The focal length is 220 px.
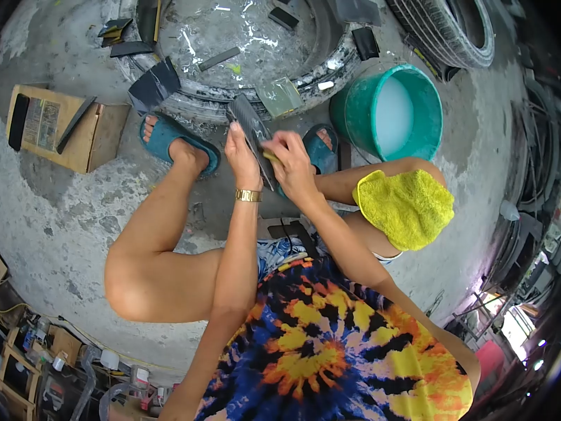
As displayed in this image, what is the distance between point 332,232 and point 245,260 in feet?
0.53

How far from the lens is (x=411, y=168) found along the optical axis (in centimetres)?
33.9

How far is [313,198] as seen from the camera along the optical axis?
0.38 metres

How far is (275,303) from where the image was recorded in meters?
0.32

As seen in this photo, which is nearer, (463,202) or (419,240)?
(419,240)

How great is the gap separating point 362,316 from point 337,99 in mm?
554

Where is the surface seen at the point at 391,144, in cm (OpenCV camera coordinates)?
(36.3, -20.9, 61.0)

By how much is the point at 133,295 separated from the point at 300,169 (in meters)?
0.32

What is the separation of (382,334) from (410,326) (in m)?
0.04

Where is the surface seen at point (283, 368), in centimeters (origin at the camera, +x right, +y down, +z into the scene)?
(0.8, 18.8, 20.6)

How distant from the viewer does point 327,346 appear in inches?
7.83

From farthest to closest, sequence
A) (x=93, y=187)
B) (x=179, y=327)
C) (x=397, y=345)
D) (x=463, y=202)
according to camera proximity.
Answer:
(x=463, y=202) > (x=179, y=327) > (x=93, y=187) > (x=397, y=345)

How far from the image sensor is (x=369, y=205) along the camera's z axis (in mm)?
361

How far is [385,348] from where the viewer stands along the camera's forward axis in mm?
189

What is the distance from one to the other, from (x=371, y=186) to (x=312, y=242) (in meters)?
0.19

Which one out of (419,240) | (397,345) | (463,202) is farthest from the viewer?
(463,202)

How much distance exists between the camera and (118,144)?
0.49m

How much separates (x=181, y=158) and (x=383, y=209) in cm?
45.3

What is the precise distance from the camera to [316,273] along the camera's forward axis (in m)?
0.38

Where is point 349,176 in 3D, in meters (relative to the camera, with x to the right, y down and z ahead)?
(0.155, -0.075, 0.459)

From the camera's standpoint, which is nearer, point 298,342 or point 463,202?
point 298,342

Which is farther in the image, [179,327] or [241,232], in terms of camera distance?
[179,327]

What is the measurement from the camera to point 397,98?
53.1cm
